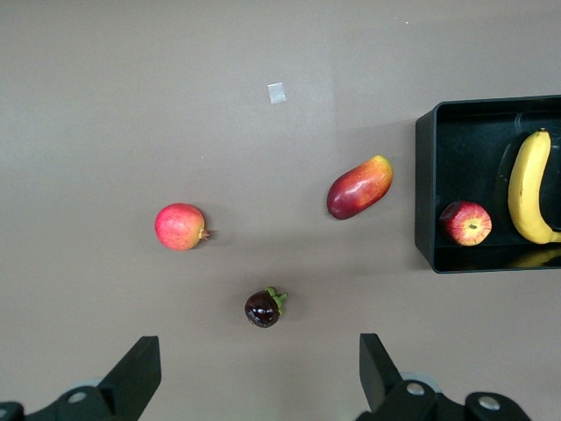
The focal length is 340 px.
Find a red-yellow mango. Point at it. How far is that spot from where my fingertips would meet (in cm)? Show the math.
Where the fingertips would meet: pixel (261, 342), depth ≈ 16.4 cm
Red-yellow mango: pixel (360, 186), depth ≈ 51.1 cm
Ahead = object depth − fingertip depth = 51.1 − 16.4 = 34.7 cm
Right of the fingertips ≈ 12.7 cm
Down from the fingertips ≈ -10.4 cm
Straight-line distance = √(ahead² + right² + down²) = √(34.7² + 12.7² + (-10.4)²) = 38.4 cm
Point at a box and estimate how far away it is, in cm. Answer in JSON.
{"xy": [427, 193], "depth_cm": 50.3}
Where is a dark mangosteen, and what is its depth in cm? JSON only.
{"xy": [263, 308], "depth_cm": 55.6}
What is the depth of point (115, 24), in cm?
54.0
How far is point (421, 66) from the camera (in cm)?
53.3
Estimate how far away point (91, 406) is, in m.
0.099
